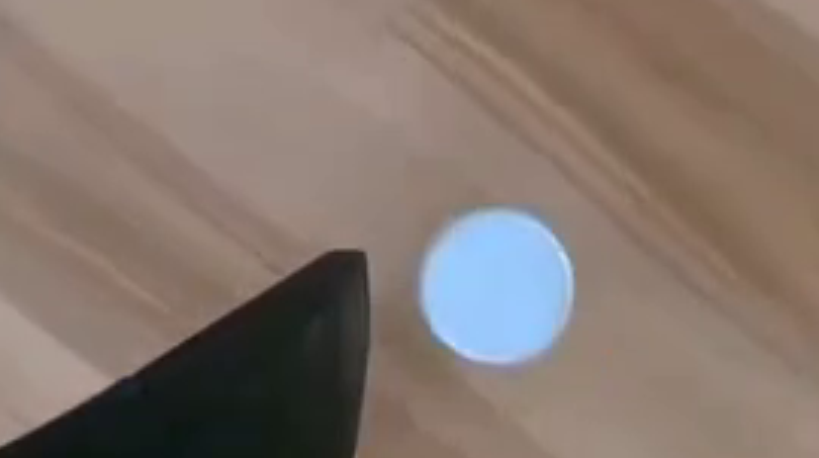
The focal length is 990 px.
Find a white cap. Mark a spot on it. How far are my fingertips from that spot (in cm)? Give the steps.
Where the fingertips would meet: pixel (619, 284), depth ≈ 10.9 cm
White cap: pixel (498, 259), depth ≈ 22.6 cm
Forward = object depth - fingertip depth = 22.6 - 10.9 = 11.7 cm
Right of the fingertips ≈ -1.6 cm
Down from the fingertips ≈ 1.4 cm
Total distance = sqrt(forward^2 + right^2 + down^2) = sqrt(11.7^2 + (-1.6)^2 + 1.4^2) = 11.9 cm
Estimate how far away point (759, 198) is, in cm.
22.6
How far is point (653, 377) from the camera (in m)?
0.226
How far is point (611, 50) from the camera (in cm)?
22.7
